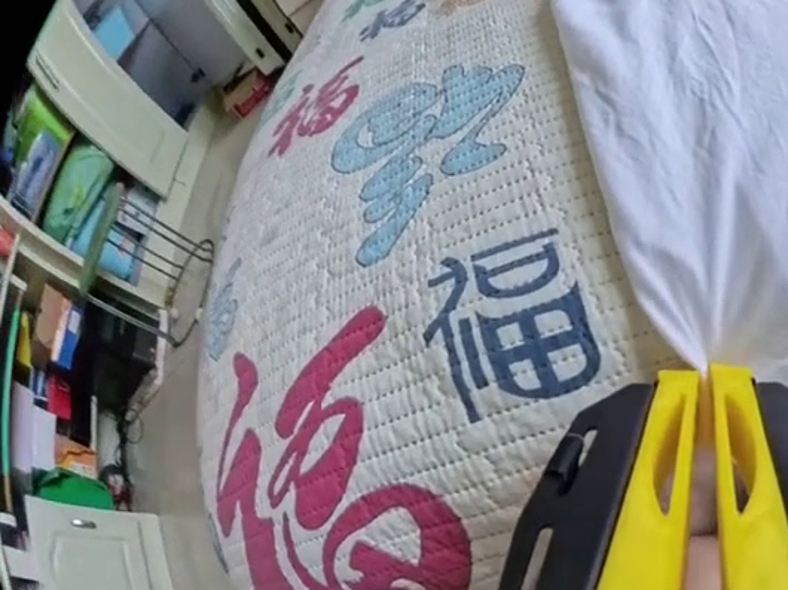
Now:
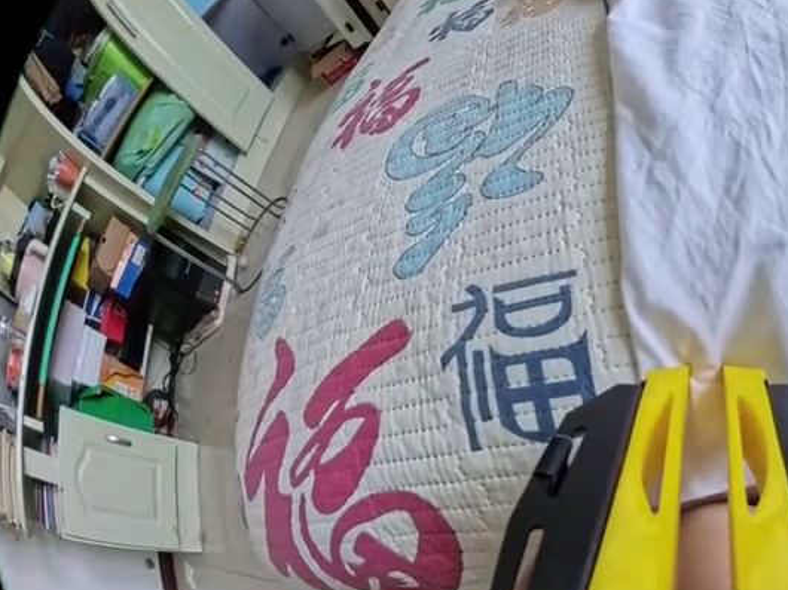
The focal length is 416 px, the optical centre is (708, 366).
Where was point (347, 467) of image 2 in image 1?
[331, 471]
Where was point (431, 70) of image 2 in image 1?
[367, 67]
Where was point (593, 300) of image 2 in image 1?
[580, 253]
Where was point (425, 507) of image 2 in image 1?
[425, 497]
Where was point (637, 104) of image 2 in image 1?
[594, 70]
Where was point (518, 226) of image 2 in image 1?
[487, 196]
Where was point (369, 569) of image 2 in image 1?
[369, 584]
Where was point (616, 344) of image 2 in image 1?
[609, 288]
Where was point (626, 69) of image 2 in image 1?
[579, 40]
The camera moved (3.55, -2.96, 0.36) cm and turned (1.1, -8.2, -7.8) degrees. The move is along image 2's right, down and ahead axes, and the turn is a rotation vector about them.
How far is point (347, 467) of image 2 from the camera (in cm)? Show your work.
Same point in image 1: (331, 471)
Lens distortion: too large to triangulate
Estimated depth ≈ 21.2 cm
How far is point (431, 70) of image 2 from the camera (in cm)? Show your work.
Same point in image 1: (367, 67)
Lens distortion: too large to triangulate
Estimated depth ≈ 34.7 cm
